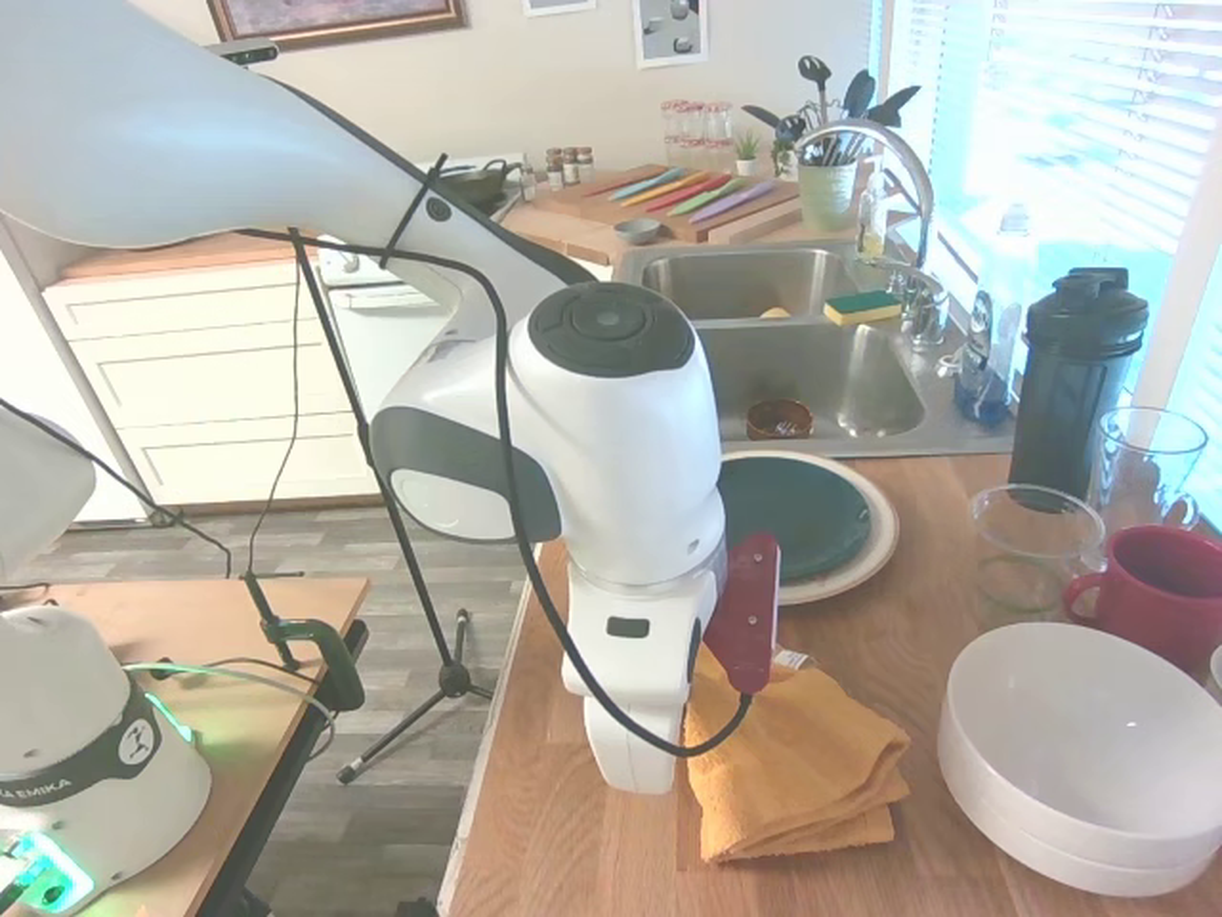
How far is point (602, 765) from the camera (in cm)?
40.3
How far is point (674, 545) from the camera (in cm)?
36.8
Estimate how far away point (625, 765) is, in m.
0.397
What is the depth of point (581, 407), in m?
0.311
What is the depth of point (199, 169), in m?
0.338
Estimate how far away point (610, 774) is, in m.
0.408
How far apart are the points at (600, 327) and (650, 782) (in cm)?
24.6
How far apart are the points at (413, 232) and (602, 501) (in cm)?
19.4
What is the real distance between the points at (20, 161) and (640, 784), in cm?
40.4
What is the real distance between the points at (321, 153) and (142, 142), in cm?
8.6
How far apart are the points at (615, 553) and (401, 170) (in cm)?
23.8
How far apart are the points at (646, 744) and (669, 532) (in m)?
0.114
